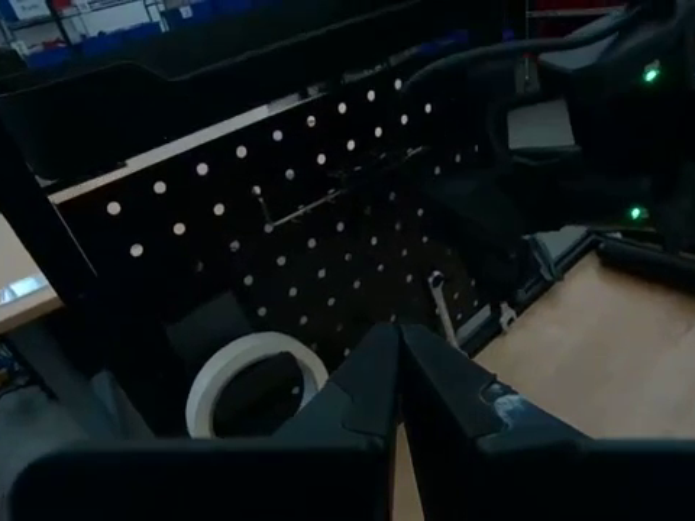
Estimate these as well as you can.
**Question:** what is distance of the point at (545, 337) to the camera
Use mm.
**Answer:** Depth: 586mm.

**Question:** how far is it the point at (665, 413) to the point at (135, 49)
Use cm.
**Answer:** That's roughly 60.7cm.

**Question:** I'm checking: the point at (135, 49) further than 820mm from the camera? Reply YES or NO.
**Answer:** NO

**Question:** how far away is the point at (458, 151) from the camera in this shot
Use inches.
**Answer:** That's 19.0in.

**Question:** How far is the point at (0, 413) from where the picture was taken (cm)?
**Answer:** I'd estimate 180.5cm.

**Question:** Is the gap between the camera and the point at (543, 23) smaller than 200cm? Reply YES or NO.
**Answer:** NO

